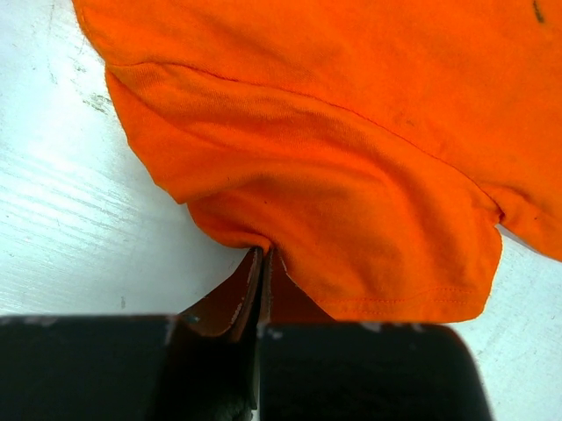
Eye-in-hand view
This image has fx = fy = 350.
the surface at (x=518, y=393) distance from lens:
23.2 cm
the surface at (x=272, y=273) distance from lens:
10.9 cm
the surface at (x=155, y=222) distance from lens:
14.0 cm
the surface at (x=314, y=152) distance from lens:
14.7 cm
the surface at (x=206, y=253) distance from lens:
14.8 cm
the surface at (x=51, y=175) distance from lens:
12.5 cm
